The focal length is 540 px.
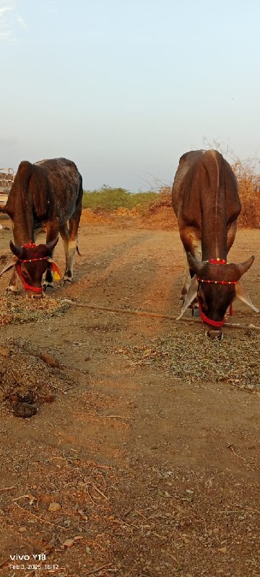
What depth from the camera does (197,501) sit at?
114 inches

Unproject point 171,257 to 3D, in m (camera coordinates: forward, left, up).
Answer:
(12.01, -0.92, 0.68)

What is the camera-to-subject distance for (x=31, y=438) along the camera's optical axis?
3463mm

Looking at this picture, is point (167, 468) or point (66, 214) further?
point (66, 214)

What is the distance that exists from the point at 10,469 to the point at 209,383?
211 centimetres

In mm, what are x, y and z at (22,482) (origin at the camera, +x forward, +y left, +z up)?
(2982, 596, -1071)

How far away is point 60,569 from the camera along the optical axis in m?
2.38

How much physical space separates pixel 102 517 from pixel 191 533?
1.48 ft

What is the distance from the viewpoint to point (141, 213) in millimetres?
21547

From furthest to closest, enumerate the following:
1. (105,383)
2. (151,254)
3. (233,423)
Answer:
(151,254), (105,383), (233,423)

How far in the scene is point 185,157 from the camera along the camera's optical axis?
890 centimetres

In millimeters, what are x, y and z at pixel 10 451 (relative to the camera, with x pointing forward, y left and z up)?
(3291, 729, -997)

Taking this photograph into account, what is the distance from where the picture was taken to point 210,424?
3834 millimetres

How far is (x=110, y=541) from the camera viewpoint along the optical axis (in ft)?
8.36

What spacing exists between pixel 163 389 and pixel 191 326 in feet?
7.03

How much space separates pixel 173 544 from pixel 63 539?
0.52 meters

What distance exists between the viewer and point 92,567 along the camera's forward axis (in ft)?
7.84

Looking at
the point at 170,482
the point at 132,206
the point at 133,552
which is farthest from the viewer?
the point at 132,206

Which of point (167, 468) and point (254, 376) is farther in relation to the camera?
point (254, 376)

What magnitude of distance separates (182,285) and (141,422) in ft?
18.2

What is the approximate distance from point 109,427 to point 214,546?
131cm

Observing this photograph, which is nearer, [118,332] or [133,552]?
[133,552]

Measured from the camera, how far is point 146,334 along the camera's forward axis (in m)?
6.22
